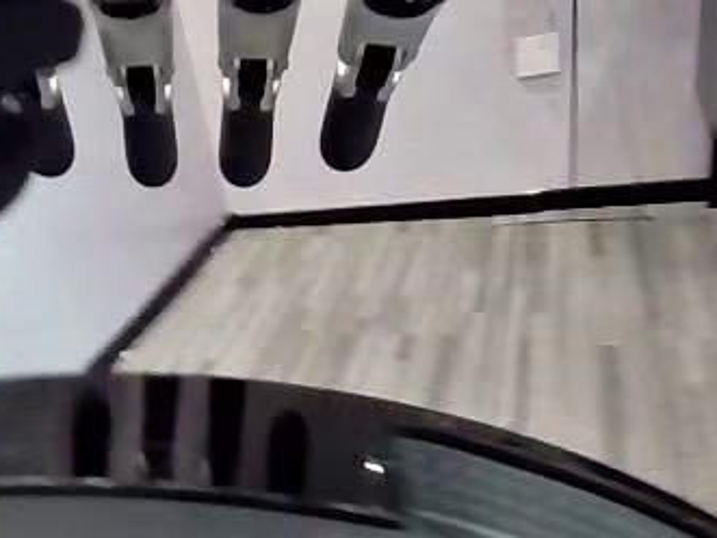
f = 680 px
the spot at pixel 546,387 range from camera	1.47 m.
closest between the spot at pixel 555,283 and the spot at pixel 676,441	The spot at pixel 676,441.
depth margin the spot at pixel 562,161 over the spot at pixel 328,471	2.08 m.
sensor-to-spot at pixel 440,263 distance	2.01 m.
